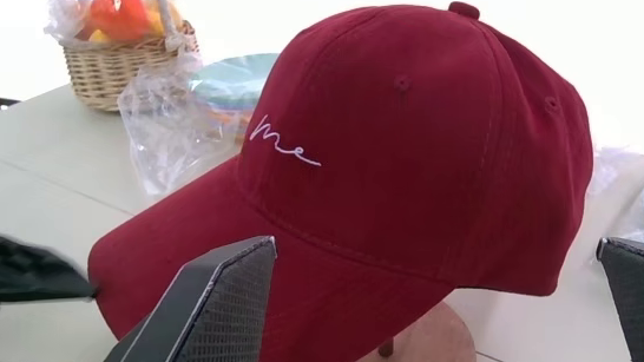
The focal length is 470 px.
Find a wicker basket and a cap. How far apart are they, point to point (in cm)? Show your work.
Wicker basket: at (100, 67), depth ≈ 66.7 cm
Cap: at (413, 168), depth ≈ 17.6 cm
Offset across the image ≈ 45.3 cm
Depth offset = 66.7 - 17.6 = 49.1 cm
Straight-line distance = √(offset across the image² + depth offset²) = √(45.3² + 49.1²) = 66.8 cm
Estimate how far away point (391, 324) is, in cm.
18.1
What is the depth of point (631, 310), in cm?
9.2
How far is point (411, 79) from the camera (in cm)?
18.0
